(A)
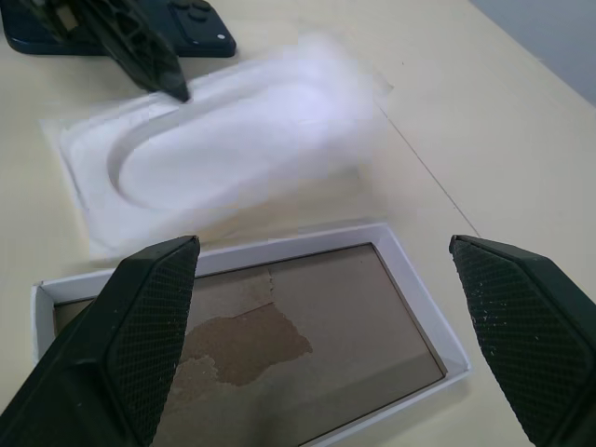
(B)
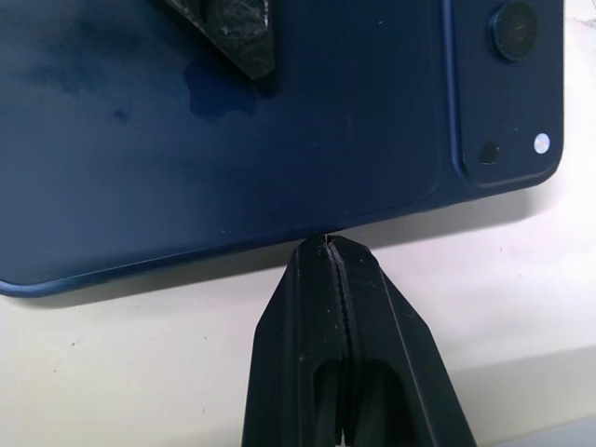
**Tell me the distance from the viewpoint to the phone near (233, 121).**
Approximately 3.3 in

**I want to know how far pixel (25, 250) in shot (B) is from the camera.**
Approximately 3.1 in

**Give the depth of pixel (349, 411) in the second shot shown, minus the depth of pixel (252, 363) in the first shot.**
-4.5 in

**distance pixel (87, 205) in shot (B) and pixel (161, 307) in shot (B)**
Approximately 1.3 in

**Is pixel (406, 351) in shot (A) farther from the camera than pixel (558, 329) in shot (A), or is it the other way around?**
Pixel (406, 351) in shot (A)

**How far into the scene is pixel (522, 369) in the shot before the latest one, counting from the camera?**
Approximately 2.8 in

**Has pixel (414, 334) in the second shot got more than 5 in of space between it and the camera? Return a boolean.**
False

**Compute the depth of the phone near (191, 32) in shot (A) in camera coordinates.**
Approximately 11.9 in

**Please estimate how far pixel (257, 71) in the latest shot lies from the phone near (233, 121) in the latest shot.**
Approximately 0.5 in

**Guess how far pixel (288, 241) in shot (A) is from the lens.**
Approximately 8.3 in

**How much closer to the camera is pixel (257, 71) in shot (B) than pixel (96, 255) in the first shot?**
4.1 in

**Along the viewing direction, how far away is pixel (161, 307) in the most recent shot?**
Approximately 3.9 in

